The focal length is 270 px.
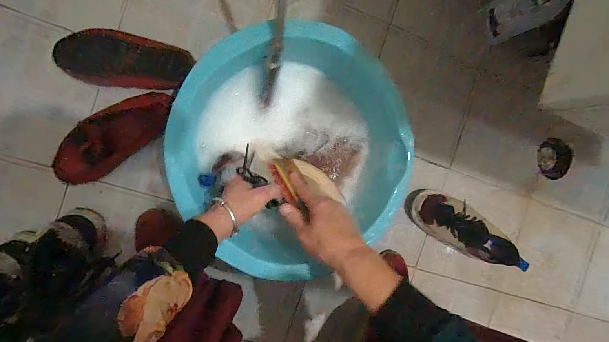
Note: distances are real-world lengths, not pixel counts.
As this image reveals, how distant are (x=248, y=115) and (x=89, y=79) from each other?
0.312 m

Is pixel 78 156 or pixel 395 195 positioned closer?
pixel 395 195

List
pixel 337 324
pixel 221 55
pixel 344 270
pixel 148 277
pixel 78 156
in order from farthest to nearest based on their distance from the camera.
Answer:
pixel 337 324 > pixel 78 156 > pixel 221 55 > pixel 344 270 > pixel 148 277

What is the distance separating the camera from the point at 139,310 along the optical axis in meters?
0.249

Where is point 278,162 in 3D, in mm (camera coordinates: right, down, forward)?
(-43, -13, 439)

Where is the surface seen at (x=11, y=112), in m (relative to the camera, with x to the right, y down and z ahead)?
(-0.610, -0.122, 0.564)

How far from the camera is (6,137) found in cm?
56.5

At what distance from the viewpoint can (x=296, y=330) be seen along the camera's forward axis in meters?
0.620

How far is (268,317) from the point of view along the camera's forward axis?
24.12 inches

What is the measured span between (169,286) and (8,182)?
23.73 inches

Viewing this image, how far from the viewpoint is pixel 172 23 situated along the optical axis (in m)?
0.555

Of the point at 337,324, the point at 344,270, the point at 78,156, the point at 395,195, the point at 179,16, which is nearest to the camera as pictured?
the point at 344,270

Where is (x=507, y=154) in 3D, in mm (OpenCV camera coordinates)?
(503, -41, 671)

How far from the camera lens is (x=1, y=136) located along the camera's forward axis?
558mm

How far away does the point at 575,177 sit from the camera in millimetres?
718

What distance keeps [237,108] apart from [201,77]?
2.91 inches

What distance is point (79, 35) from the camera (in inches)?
17.98

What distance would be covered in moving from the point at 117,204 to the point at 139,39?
0.316m

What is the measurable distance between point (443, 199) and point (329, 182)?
0.281 m

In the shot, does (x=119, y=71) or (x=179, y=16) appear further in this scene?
(x=179, y=16)

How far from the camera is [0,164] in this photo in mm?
570

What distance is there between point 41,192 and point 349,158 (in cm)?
75.6

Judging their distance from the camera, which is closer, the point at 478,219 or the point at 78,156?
the point at 78,156
